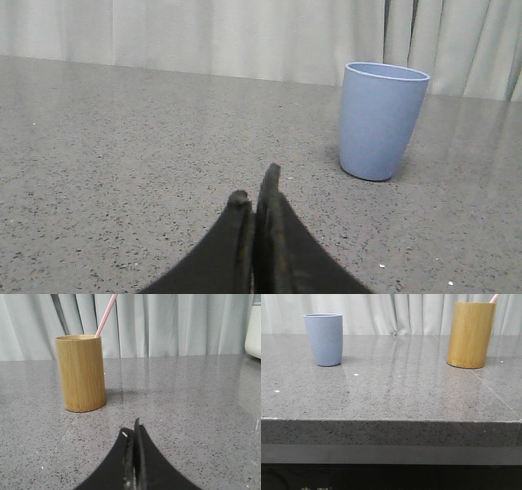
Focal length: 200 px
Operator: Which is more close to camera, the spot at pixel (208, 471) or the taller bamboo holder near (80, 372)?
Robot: spot at pixel (208, 471)
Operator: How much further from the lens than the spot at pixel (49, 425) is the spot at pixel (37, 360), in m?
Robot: 0.473
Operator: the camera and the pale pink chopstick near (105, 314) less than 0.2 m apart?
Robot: Nope
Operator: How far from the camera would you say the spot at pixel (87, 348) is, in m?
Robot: 0.331
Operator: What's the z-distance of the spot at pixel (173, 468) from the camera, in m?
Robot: 0.073
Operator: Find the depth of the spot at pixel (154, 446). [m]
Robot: 0.089
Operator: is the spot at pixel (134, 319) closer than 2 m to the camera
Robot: Yep
